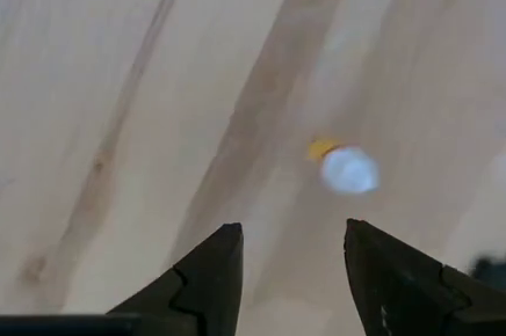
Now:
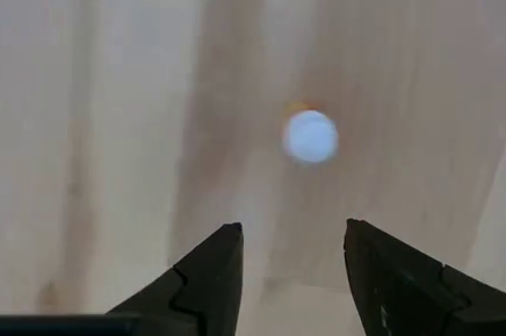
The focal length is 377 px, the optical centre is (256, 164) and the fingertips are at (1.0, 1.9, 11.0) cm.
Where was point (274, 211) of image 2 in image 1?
[282, 222]
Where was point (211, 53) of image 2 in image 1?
[264, 76]
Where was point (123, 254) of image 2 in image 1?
[131, 237]
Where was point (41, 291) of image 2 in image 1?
[29, 264]
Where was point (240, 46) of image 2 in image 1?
[291, 77]
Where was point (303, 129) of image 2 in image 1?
[347, 166]
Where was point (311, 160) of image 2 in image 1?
[348, 190]
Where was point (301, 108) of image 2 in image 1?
[340, 144]
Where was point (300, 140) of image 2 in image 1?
[344, 176]
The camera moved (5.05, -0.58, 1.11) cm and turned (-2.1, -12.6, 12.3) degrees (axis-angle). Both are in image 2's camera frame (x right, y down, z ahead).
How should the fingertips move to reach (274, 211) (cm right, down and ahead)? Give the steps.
Same point in image 1: (282, 222)
Lens distortion: small
Without the rotation = (282, 222) rotated by (2.1, 12.6, -12.3) degrees = (378, 194)
Shift in x = 378 − 274 = 104 px
Pixels from centre = 378 − 256 = 122 px
Depth = (focal length × move right − pixels from centre × move ahead) ÷ shift = (377 × 5.05 − 122 × 1.11) ÷ 104 = (1903.85 − 135.42) ÷ 104 = 1768.43 ÷ 104 = 17.0 cm
Right of the camera = (x − centre x) × depth ÷ focal length = (274 − 256) × 17.0 ÷ 377 = 0.8 cm
Down from the camera = (y − centre y) × depth ÷ focal length = (211 − 164) × 17.0 ÷ 377 = 2.1 cm
From the fingertips = (right, down, depth) − fingertips = (0.8, 2.1, 17.0) − (1.0, 1.9, 11.0) = (-0.2, 0.2, 6.0) cm
Is that point where the fingertips would close? no
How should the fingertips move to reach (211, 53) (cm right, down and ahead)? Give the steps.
Same point in image 1: (264, 76)
Lens distortion: small
Without the rotation = (264, 76) rotated by (2.1, 12.6, -12.3) degrees = (327, 50)
Shift in x = 327 − 211 = 116 px
Pixels from centre = 327 − 256 = 71 px
Depth = (focal length × move right − pixels from centre × move ahead) ÷ shift = (377 × 5.05 − 71 × 1.11) ÷ 116 = (1903.85 − 78.81) ÷ 116 = 1825.04 ÷ 116 = 15.7 cm
Right of the camera = (x − centre x) × depth ÷ focal length = (211 − 256) × 15.7 ÷ 377 = -1.9 cm
Down from the camera = (y − centre y) × depth ÷ focal length = (53 − 164) × 15.7 ÷ 377 = -4.6 cm
From the fingertips = (right, down, depth) − fingertips = (-1.9, -4.6, 15.7) − (1.0, 1.9, 11.0) = (-2.9, -6.5, 4.7) cm
Is that point where the fingertips would close? no
